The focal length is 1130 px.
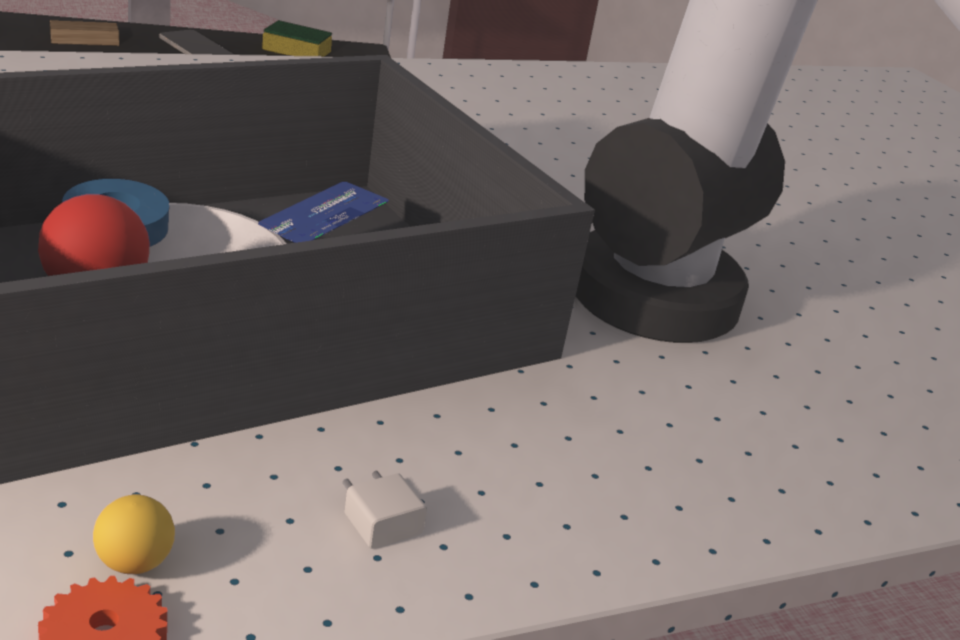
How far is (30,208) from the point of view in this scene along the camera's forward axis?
850mm

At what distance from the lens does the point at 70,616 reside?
532mm

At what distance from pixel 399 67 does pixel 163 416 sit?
40.6 cm

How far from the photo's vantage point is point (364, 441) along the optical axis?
0.697 meters

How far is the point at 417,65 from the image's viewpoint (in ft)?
4.307

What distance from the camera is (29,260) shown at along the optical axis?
812 millimetres

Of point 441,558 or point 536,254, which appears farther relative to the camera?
point 536,254

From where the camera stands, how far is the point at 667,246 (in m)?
0.817

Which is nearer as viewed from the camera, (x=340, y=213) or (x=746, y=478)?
(x=746, y=478)

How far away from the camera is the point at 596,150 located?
836 mm

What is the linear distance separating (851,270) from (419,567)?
57.6 centimetres

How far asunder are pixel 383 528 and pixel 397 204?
41.0 cm

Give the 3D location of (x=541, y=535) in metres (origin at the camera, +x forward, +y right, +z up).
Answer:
(0.647, 0.035, -0.124)

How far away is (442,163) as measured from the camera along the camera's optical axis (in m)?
0.888

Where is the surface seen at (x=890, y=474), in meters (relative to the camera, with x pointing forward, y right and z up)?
(0.752, 0.274, -0.103)

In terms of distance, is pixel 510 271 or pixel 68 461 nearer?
pixel 68 461

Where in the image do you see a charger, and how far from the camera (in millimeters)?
[384, 509], 614 millimeters

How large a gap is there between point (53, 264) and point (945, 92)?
1.282 m
